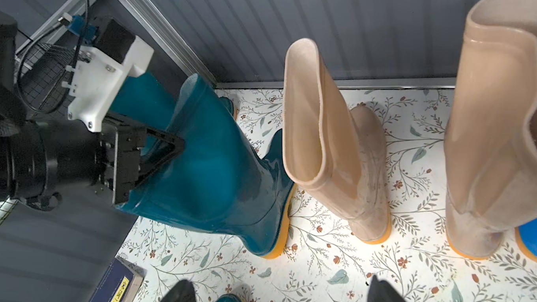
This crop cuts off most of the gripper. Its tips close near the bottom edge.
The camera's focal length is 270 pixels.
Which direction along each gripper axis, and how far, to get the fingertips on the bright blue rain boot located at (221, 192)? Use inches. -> 3.2 inches to the left, 4.3 inches down, 8.2 inches forward.
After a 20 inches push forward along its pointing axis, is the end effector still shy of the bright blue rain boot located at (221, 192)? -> No.
